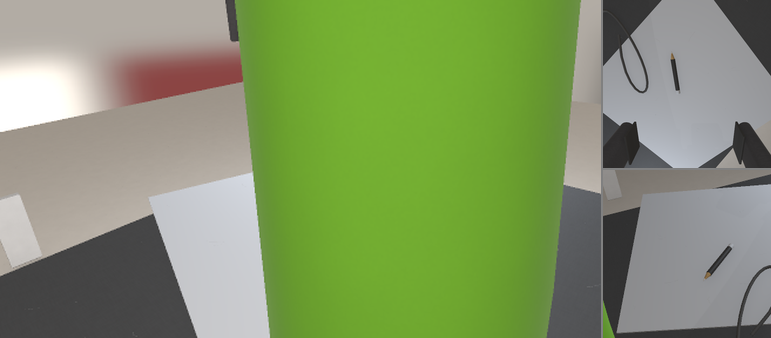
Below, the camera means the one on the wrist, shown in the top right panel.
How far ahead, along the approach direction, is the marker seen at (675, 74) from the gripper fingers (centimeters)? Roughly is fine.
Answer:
Still 25 centimeters.
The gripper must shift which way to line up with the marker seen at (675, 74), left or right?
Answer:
It's left for the marker seen at (675, 74).
